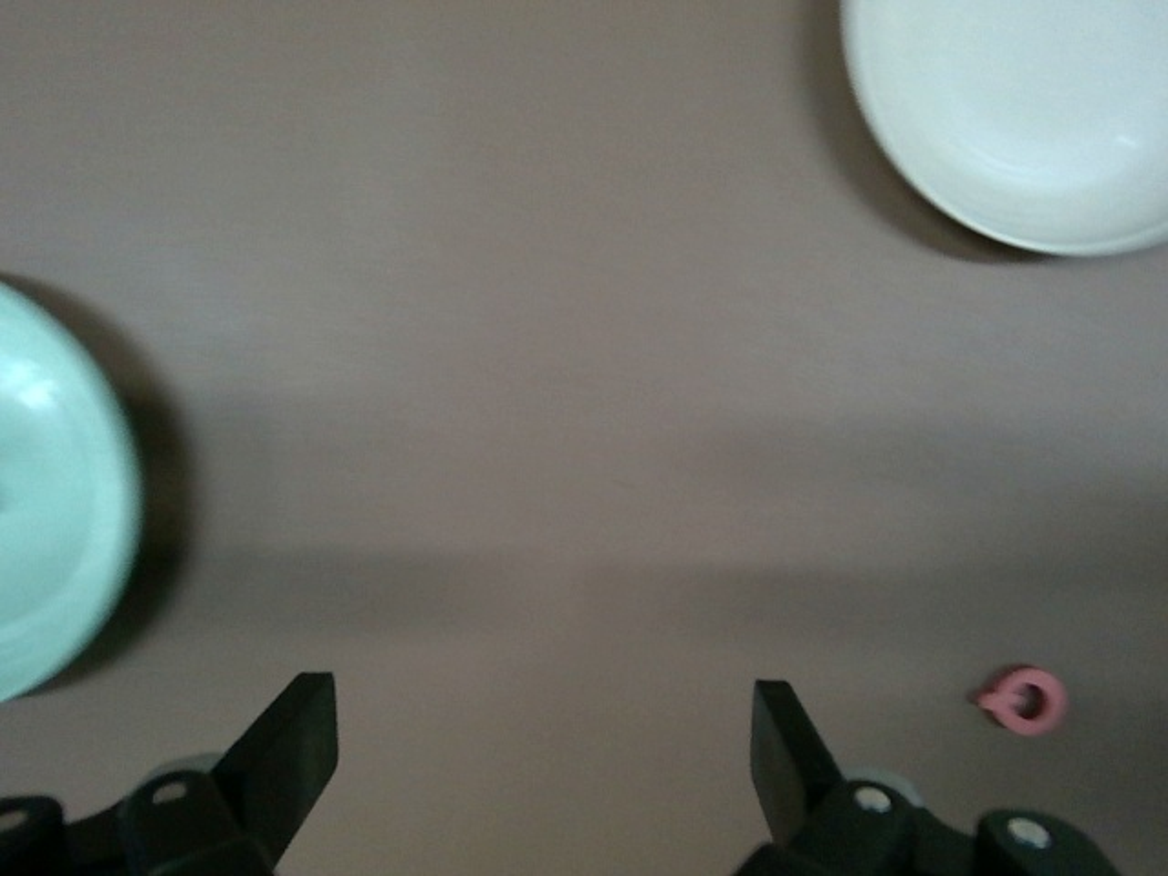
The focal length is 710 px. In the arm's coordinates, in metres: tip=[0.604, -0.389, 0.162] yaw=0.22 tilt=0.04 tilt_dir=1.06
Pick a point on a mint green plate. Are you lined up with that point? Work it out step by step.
Mint green plate: pixel (70, 484)
Spot straight below the gripper: (559, 557)
Gap right in the picture: about -0.218 m
Gap up in the picture: about 0.041 m
Picture right, in the arm's axes = (cos(yaw), sin(yaw)) = (cos(0.22), sin(0.22)) = (0.976, 0.218)
Picture up, in the arm's axes = (-sin(yaw), cos(yaw)) = (-0.218, 0.976)
Move = gap right * picture right + gap up * picture up = -0.218 * (0.976, 0.218) + 0.041 * (-0.218, 0.976) = (-0.222, -0.008) m
Target = tip + move = (0.604, -0.389) + (-0.222, -0.008) = (0.382, -0.397) m
Distance to move = sqrt((-0.222)^2 + (-0.008)^2) = 0.222 m
Lined up (within 0.02 m)? 0.222 >= 0.02, so no
